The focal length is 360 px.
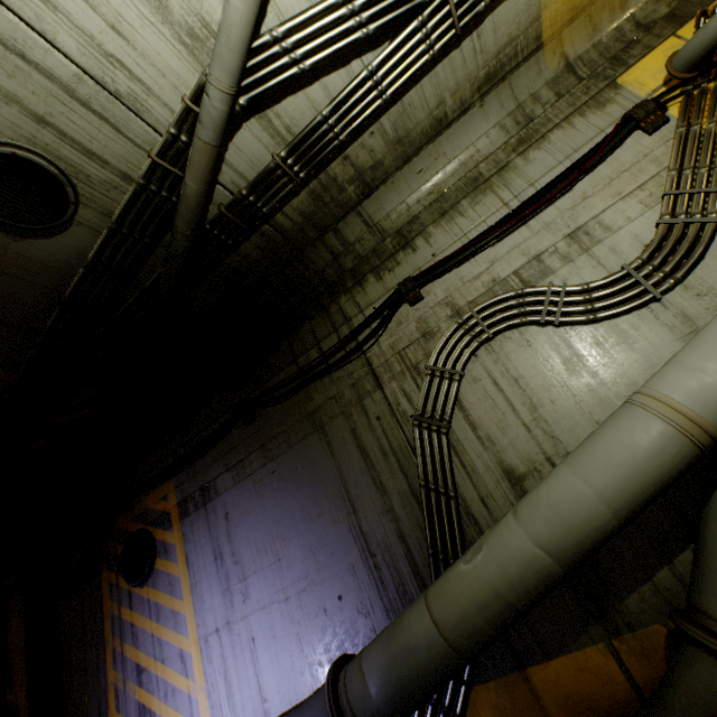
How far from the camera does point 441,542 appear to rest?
3.62 meters

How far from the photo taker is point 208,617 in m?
4.85

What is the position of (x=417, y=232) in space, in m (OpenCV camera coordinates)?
(0.80, -1.70, 4.85)

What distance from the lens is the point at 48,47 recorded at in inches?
105

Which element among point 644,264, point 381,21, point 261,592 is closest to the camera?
point 381,21

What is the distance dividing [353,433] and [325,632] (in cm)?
222

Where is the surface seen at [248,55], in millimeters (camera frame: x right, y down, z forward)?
(-937, -2574, 3045)

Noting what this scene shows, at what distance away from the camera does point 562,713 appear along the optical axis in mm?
2916

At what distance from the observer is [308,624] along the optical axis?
415 centimetres

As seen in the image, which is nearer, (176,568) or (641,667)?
(641,667)

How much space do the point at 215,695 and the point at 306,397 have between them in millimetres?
3863

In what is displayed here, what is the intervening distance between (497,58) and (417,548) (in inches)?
216

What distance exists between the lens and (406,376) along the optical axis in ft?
14.3

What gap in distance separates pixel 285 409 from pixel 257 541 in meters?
1.78

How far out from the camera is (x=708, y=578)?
230 centimetres

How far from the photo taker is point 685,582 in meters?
2.78

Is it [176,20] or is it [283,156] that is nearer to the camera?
[176,20]

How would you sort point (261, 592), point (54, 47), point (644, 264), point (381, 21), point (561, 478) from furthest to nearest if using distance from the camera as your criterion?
point (261, 592), point (644, 264), point (381, 21), point (54, 47), point (561, 478)

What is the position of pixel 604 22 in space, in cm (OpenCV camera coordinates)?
(283, -387, 413)

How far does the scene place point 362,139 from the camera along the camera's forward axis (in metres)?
4.19

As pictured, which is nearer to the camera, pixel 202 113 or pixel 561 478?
pixel 561 478

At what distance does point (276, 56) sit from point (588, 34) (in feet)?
12.3

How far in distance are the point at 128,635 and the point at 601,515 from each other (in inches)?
269
